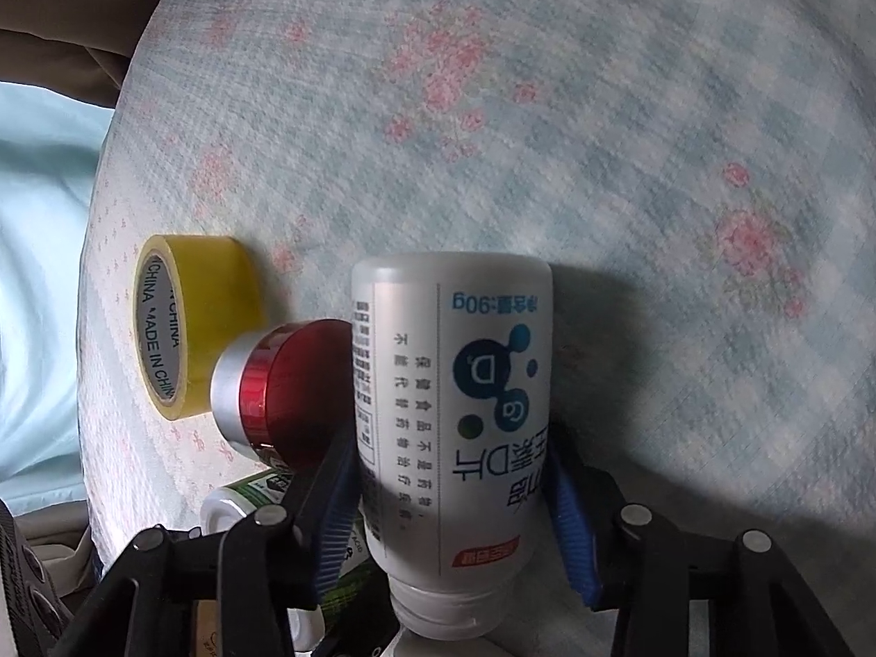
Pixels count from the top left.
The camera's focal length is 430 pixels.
Using a camera-centered coordinate system with x right, y down, z forward, where is the white plastic bottle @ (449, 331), in cm? (0.0, 0.2, 8.2)
